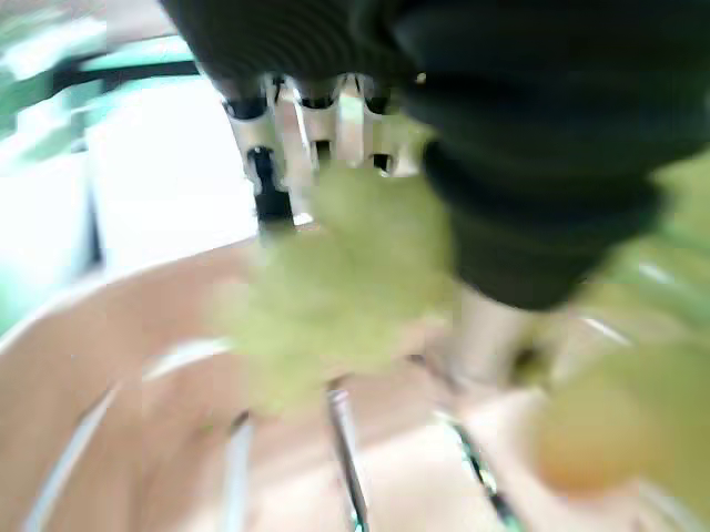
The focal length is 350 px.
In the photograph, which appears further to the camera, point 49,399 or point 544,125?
point 49,399

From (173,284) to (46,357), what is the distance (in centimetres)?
6.6

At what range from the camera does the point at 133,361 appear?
0.21 m

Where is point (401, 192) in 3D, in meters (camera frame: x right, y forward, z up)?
(0.012, 0.108, 0.029)

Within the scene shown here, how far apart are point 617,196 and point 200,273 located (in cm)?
21.1

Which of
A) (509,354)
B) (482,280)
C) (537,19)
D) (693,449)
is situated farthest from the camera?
(693,449)

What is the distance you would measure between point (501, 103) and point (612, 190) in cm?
2.5

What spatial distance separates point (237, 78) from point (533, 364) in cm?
12.7

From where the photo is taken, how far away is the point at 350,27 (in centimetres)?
6.5

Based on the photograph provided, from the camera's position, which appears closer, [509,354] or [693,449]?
[509,354]

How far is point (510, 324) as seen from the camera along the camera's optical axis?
12.0 cm

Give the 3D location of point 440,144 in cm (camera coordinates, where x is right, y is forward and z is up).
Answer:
(1.6, 6.9, 2.8)

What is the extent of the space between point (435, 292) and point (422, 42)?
0.243 feet

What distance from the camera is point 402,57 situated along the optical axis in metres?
0.07

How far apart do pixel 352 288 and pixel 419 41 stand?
72 millimetres

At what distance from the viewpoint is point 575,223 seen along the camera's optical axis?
0.217ft

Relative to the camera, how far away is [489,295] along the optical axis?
3.86 inches

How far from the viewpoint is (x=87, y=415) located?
0.586ft

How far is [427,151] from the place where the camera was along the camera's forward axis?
74 mm

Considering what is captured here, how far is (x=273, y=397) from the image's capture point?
130mm

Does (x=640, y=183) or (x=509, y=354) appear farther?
(x=509, y=354)

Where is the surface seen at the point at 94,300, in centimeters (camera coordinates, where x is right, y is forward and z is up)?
(-14.1, 18.4, -0.8)

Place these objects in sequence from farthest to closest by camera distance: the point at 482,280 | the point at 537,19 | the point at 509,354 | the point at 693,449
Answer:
the point at 693,449 > the point at 509,354 > the point at 482,280 > the point at 537,19
